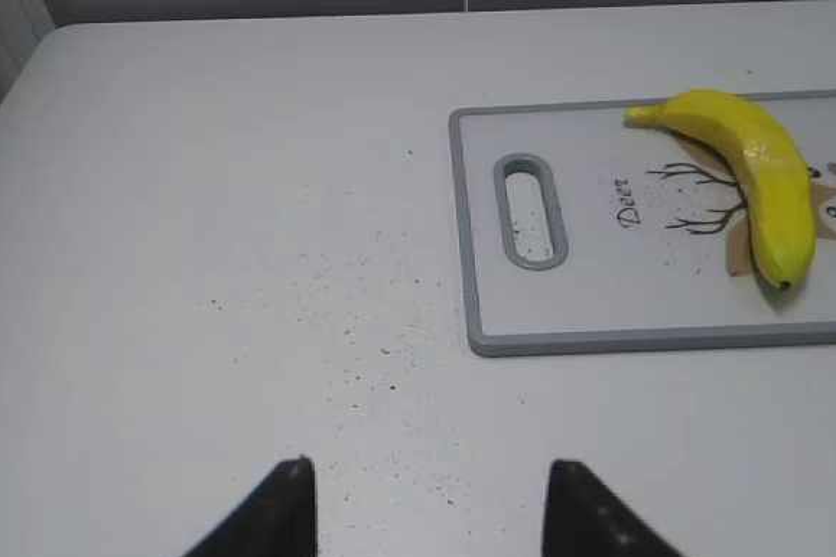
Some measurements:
Operator: Would you say the banana is left or right of the gripper?
Robot: Looks like right.
Operator: Along the gripper's forward direction, how far do the fingertips have left to the banana? (Unit: m)
Robot: 0.364 metres.
